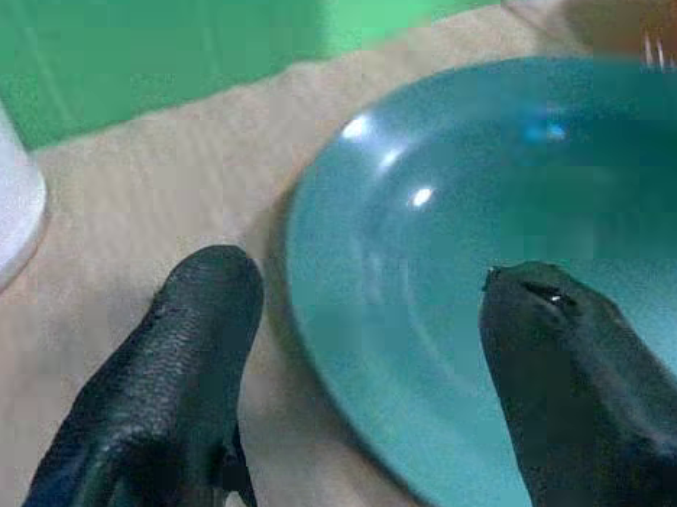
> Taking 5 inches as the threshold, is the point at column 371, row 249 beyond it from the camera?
yes
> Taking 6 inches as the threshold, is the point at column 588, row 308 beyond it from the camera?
no
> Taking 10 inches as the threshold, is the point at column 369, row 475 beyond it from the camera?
no
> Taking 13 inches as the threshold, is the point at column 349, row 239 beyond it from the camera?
no
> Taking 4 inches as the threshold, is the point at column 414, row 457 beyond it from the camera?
yes
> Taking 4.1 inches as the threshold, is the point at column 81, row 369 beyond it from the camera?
yes
